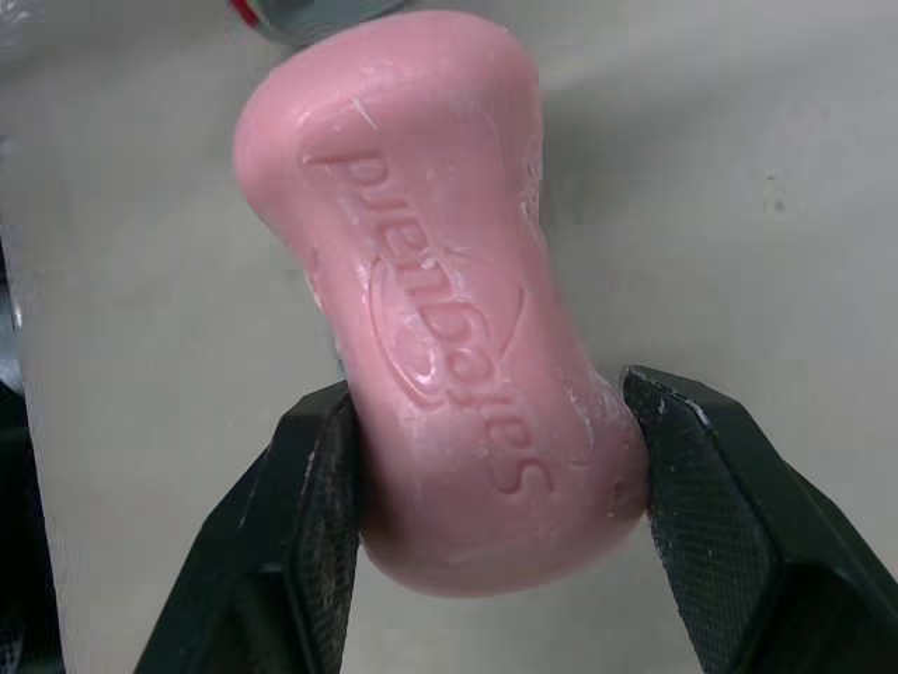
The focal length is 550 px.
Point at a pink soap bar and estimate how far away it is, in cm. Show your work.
Location: (387, 155)
Opposite edges: (359, 27), (520, 587)
Span in the image = √((520 − 359)² + (587 − 27)²) = 583 px
Physical span ≈ 8.5 cm
Distance from the camera = focal length × physical span / span in the image = 550 × 8.5 / 583 = 8.0 cm
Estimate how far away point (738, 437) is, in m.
0.068
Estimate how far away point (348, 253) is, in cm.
8.1
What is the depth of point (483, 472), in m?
0.074
